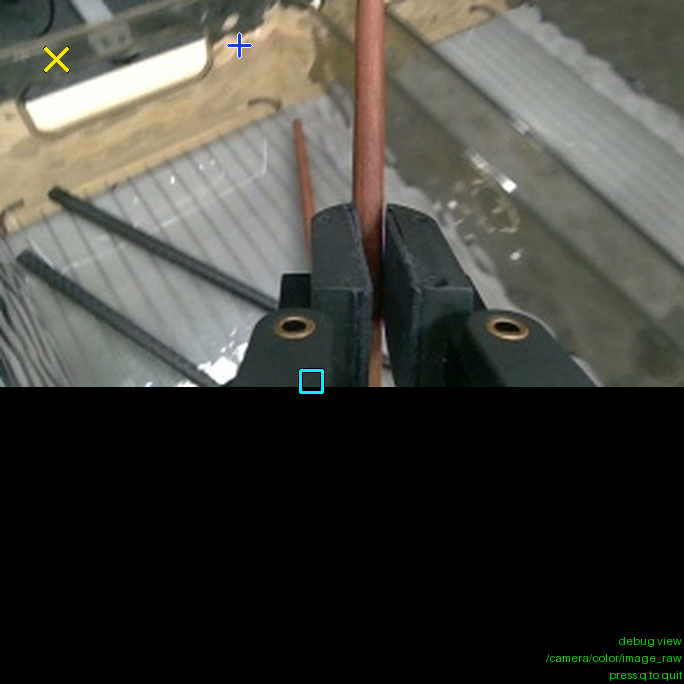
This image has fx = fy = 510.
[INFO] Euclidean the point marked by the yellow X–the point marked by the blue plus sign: 8.1 cm
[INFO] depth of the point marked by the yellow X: 19.2 cm
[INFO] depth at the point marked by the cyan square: 5.9 cm
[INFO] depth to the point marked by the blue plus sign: 24.2 cm
